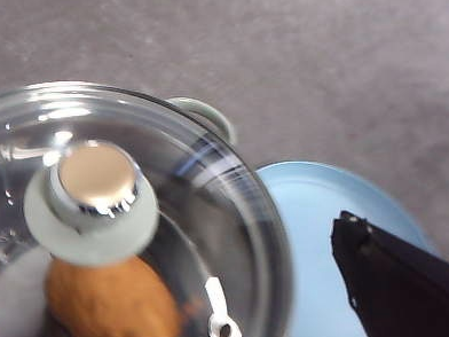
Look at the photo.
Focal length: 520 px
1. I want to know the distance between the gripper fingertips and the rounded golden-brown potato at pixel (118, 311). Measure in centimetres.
20.0 cm in a straight line.
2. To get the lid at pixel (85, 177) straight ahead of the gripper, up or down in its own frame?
For pointing at the lid at pixel (85, 177), the required vertical shift in the gripper's frame is down.
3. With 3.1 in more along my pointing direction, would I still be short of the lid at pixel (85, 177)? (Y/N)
Y
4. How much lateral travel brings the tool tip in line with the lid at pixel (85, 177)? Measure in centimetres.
Roughly 3.8 cm left for the lid at pixel (85, 177).
